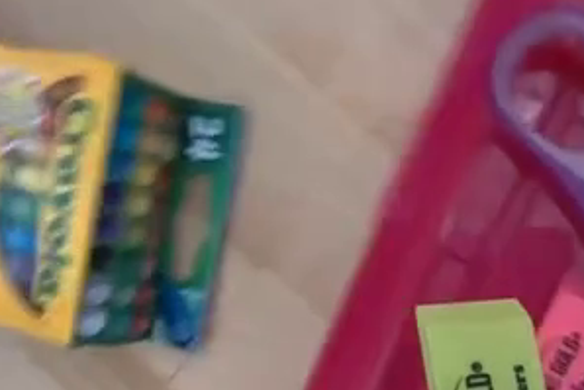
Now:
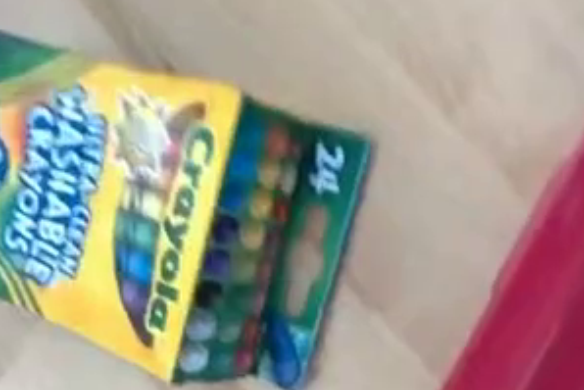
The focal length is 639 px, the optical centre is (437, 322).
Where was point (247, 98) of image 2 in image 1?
[126, 69]
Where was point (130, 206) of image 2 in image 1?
[3, 181]
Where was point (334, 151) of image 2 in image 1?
[210, 122]
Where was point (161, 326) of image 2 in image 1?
[53, 292]
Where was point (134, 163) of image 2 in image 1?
[5, 138]
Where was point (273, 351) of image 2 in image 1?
[166, 313]
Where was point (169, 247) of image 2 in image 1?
[54, 217]
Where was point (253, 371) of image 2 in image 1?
[148, 334]
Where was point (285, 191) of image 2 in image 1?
[165, 160]
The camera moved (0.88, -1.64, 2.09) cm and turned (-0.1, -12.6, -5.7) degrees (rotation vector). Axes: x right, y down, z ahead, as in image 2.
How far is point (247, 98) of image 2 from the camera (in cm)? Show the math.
Same point in image 1: (126, 69)
Lens distortion: small
With the camera's turn undone = (126, 69) rotated by (0.1, 12.6, 5.7) degrees = (309, 65)
Shift in x = 309 - 247 = 62 px
Pixels from centre = 309 - 437 = -128 px
Depth = (focal length * move right - pixels from centre * move ahead) / shift = (639 * 0.88 - (-128) * 2.09) / 62 = (562.32 - (-267.52)) / 62 = 829.84 / 62 = 13.4 cm
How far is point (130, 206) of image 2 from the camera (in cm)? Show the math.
Same point in image 1: (3, 181)
Lens distortion: too large to triangulate
Estimated depth: about 16.0 cm
